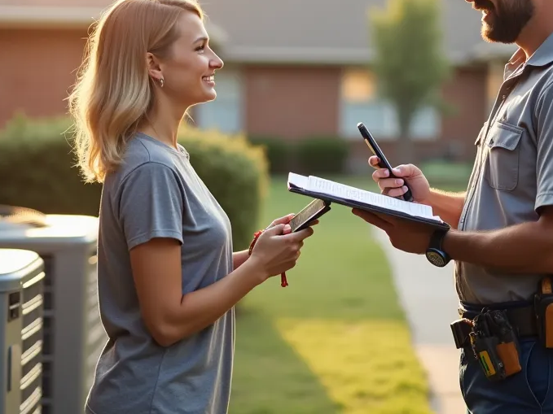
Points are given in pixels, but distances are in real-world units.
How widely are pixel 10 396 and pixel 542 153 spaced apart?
1.62 meters

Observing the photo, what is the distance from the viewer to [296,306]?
10086 mm

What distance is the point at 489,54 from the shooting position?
1117 inches

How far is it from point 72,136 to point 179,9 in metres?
6.46

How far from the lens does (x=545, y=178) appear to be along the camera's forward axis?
2.68m

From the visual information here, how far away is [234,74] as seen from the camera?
29.4 meters

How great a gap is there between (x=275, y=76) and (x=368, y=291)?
19299mm

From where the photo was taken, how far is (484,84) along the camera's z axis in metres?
30.9

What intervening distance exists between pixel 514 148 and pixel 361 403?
3934 millimetres

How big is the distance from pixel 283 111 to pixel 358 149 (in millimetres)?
2327

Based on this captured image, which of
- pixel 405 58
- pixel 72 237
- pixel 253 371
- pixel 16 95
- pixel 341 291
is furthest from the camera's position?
pixel 405 58

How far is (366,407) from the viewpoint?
253 inches

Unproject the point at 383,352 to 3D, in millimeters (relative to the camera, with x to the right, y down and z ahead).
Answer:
(768, 1047, 7934)

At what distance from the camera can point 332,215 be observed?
19.6 m

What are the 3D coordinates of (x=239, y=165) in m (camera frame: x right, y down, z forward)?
(-0.32, -0.36, 9.39)

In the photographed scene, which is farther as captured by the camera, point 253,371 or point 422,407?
point 253,371

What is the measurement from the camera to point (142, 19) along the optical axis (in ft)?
9.27

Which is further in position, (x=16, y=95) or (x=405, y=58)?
(x=405, y=58)

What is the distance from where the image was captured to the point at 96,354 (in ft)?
14.9

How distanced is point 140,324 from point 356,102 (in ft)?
93.6

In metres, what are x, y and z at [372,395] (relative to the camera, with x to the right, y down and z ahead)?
(0.58, 1.15, 6.71)

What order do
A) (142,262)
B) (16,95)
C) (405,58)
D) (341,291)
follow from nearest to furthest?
(142,262)
(341,291)
(16,95)
(405,58)

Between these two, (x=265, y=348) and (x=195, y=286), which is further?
(x=265, y=348)
